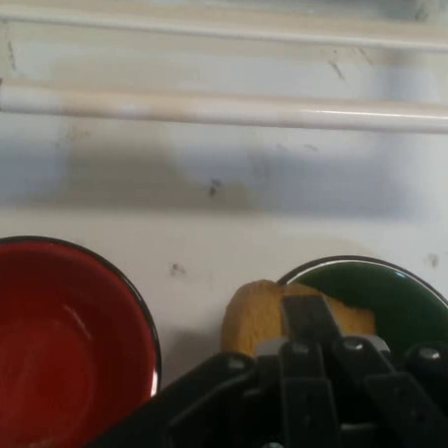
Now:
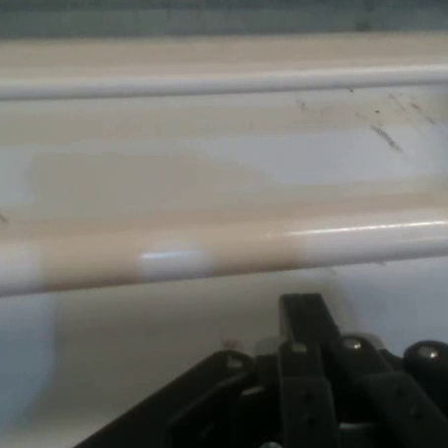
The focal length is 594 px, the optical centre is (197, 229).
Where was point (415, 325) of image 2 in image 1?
[326, 186]
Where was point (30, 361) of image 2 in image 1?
[99, 174]
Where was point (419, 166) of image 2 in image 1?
[354, 92]
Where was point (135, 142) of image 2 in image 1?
[171, 52]
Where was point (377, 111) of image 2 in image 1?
[334, 51]
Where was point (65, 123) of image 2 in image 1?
[127, 33]
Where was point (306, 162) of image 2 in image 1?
[280, 80]
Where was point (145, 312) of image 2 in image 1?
[166, 157]
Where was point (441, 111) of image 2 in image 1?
[378, 56]
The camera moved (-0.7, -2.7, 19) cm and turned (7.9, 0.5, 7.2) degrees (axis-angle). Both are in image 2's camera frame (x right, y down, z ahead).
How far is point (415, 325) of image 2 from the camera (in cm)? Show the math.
Same point in image 1: (326, 186)
Lens distortion: small
Without the rotation = (326, 186) rotated by (-7.9, -0.5, -7.2) degrees = (319, 252)
Shift in x = 319 - 415 = -96 px
Pixels from centre = 319 - 197 = 122 px
Depth = (focal length · move right - pixels from centre · move ahead) / shift = (594 · (-0.7) - 122 · 19) / (-96) = (-415.8 - 2318) / (-96) = -2733.8 / (-96) = 28.5 cm
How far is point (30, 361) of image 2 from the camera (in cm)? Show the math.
Same point in image 1: (99, 174)
Lens distortion: small
Without the rotation = (99, 174) rotated by (-7.9, -0.5, -7.2) degrees = (93, 269)
Shift in y = 269 - 361 = -92 px
Pixels from centre = 269 - 229 = 40 px
Depth = (focal length · move down - pixels from centre · move ahead) / shift = (594 · (-2.7) - 40 · 19) / (-92) = (-1603.8 - 760) / (-92) = -2363.8 / (-92) = 25.7 cm
